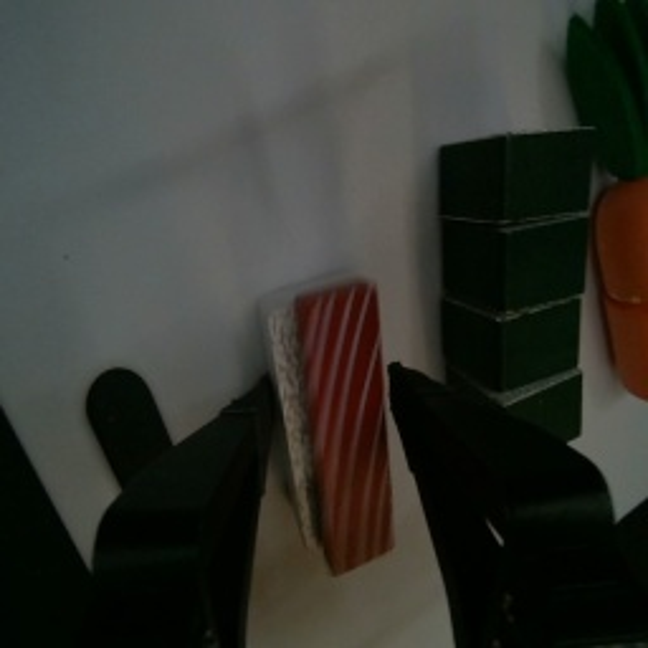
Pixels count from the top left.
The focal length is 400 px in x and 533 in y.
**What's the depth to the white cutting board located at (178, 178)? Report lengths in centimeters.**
13.2

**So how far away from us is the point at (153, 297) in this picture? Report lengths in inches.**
5.4

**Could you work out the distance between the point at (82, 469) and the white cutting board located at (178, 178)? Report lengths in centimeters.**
8.7

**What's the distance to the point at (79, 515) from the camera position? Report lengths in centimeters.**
14.5

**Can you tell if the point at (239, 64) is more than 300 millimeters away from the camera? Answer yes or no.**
no

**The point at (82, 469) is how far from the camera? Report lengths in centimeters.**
14.4

